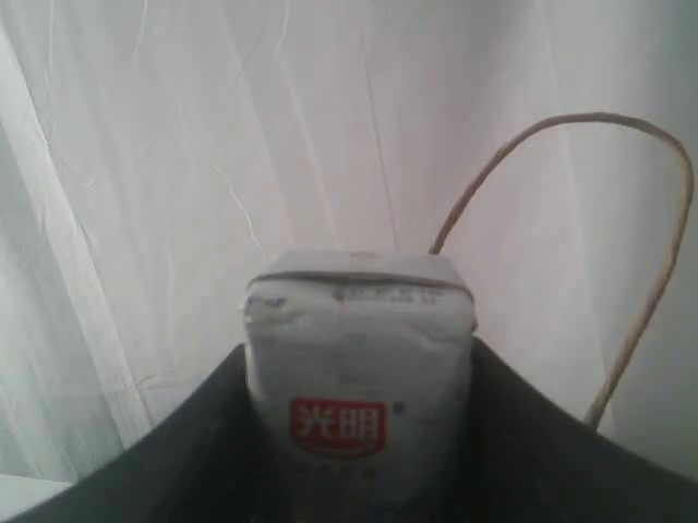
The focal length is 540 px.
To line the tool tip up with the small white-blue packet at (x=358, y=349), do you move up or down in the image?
up
